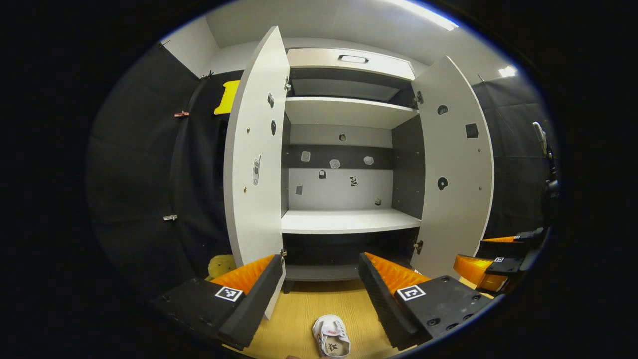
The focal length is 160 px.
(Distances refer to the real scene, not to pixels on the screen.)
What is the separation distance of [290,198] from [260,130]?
1.529ft

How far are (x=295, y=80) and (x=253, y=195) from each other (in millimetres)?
574

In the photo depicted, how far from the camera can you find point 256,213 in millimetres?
253

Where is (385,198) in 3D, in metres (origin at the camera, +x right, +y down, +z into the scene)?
(0.309, 0.092, 0.693)

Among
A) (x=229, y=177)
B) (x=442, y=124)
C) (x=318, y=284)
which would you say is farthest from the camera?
(x=318, y=284)

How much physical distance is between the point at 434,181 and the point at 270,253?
49.1 cm

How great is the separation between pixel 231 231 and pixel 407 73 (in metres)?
0.748

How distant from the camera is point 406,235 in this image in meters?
0.515

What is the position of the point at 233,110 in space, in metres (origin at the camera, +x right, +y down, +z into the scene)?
(-0.114, -0.106, 0.172)

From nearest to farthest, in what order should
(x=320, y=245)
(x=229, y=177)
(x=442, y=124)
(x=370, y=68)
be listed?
(x=229, y=177), (x=442, y=124), (x=370, y=68), (x=320, y=245)

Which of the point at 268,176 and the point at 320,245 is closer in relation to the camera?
the point at 268,176

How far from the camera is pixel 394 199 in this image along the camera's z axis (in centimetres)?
66.7

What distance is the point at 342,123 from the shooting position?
671 mm

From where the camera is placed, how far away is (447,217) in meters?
0.313

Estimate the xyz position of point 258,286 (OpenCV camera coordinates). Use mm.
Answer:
(-43, 86, 84)

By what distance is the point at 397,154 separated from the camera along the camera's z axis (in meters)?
0.643

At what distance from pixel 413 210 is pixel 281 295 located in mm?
596

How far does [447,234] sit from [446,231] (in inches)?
0.41

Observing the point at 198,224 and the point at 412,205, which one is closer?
the point at 412,205

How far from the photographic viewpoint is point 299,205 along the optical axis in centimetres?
68.9

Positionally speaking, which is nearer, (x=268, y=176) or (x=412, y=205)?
(x=268, y=176)

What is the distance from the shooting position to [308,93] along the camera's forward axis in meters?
0.661

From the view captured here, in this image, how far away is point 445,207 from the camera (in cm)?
32.5
